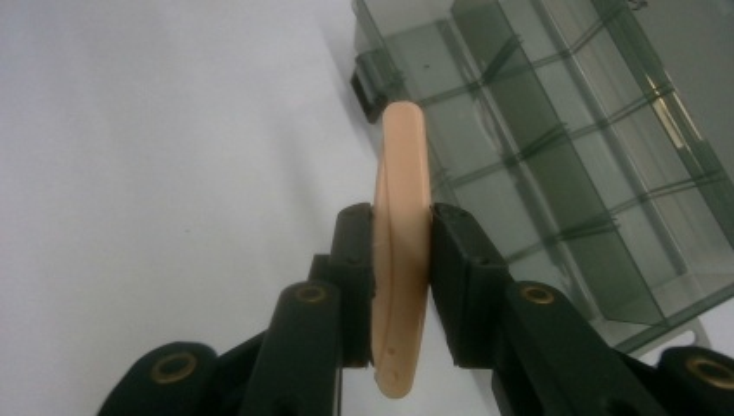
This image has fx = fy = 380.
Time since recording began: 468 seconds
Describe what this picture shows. A black gripper holds a slim peach-coloured item above a white surface, with a clear divided box at the upper right.
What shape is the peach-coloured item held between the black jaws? Long and narrow with rounded ends
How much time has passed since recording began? 468 seconds
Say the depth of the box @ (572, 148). ~170 millimeters
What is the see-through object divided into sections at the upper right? A clear compartment box
